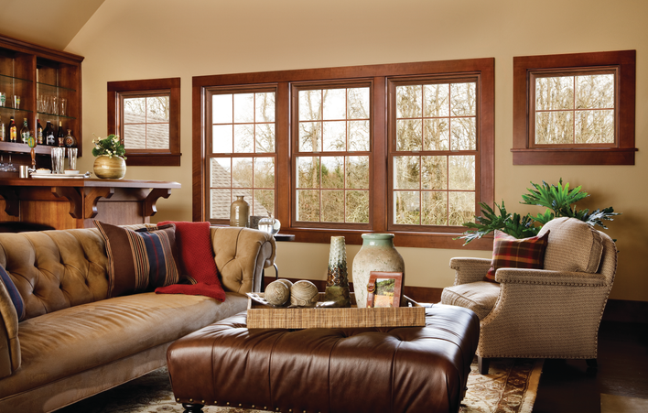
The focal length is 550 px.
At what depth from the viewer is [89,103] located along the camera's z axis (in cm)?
646

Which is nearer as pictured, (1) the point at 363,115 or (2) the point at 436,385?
(2) the point at 436,385

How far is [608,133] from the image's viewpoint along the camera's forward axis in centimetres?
479

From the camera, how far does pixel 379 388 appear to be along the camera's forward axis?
6.22 ft

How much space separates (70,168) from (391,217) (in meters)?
3.00

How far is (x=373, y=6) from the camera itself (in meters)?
5.39

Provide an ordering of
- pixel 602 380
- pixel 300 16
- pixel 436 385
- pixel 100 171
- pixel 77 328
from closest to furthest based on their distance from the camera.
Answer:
1. pixel 436 385
2. pixel 77 328
3. pixel 602 380
4. pixel 100 171
5. pixel 300 16

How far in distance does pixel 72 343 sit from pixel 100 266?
956 millimetres

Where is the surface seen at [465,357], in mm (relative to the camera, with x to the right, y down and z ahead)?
(540, 577, 2104)

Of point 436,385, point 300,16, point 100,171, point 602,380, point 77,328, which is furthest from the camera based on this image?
point 300,16

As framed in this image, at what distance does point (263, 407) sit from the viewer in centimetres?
205

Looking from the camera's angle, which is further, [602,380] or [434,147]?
[434,147]

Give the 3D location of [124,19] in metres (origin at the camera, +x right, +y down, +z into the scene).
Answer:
(-2.28, -2.13, 6.27)

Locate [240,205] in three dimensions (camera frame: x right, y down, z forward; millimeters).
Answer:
(-761, -8, 5000)

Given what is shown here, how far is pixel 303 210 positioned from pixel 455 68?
2068 millimetres

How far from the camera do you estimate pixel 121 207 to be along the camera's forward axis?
4867 millimetres

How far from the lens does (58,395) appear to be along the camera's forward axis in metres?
2.20

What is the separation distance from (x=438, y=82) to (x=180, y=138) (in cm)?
284

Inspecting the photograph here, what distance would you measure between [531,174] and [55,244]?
12.8 feet

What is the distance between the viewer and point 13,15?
223 inches

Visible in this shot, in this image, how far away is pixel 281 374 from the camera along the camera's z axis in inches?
79.1

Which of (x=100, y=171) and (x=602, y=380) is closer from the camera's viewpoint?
(x=602, y=380)

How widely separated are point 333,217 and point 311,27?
1.94 m
